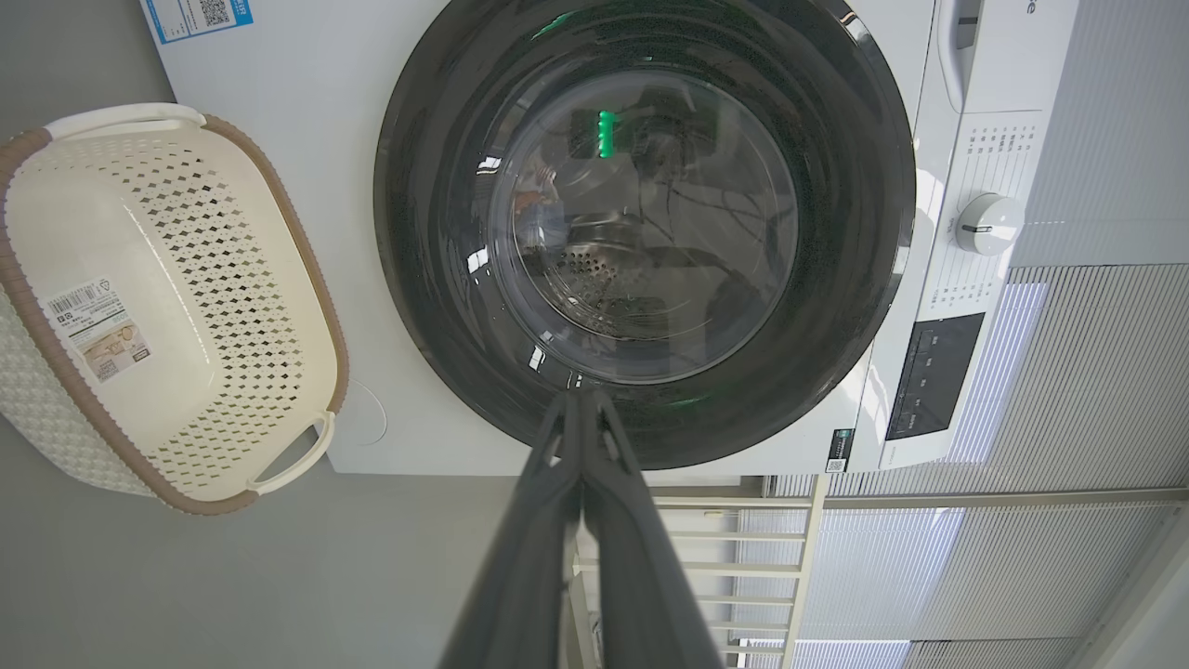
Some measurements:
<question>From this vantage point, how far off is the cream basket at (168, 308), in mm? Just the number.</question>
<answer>429</answer>
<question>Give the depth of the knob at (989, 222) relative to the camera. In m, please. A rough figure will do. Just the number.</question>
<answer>0.37</answer>
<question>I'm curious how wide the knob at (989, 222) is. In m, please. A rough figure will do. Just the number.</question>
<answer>0.05</answer>
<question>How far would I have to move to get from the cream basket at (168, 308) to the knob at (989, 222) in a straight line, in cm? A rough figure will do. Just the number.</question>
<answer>75</answer>
